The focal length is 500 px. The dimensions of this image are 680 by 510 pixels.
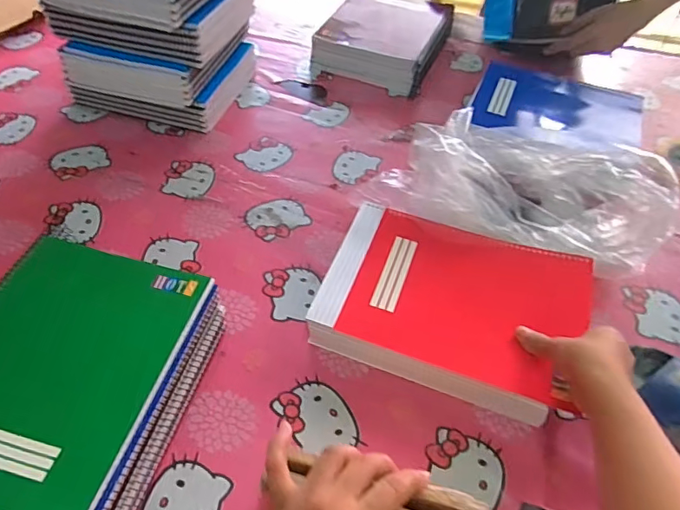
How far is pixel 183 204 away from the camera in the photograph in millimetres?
690

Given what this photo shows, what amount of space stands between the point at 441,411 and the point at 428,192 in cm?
27.1

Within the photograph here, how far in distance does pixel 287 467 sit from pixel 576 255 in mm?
434

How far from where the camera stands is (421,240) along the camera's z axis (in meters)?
0.62

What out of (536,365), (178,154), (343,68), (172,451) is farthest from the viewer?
(343,68)

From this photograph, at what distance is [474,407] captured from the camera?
52.9 centimetres

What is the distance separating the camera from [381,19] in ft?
3.36

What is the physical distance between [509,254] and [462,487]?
0.904ft

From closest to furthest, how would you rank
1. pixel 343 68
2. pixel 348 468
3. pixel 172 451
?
pixel 348 468 < pixel 172 451 < pixel 343 68

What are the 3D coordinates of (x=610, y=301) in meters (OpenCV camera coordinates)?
(0.333, 0.057, 0.636)

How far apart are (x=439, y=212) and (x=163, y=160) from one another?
0.42 m

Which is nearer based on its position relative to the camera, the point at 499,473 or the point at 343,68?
the point at 499,473

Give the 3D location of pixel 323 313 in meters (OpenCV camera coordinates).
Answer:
(-0.018, 0.063, 0.537)

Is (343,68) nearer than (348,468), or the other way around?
(348,468)

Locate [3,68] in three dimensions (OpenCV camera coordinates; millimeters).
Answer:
(-615, -342, 878)

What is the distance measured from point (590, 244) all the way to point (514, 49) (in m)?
0.64

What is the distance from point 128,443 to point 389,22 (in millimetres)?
932

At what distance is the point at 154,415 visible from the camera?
423mm

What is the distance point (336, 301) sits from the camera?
54.8cm

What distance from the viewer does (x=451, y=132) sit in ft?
2.22

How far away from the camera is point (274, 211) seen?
69.3 cm

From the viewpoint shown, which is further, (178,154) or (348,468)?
(178,154)

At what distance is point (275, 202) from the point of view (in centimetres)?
70.4
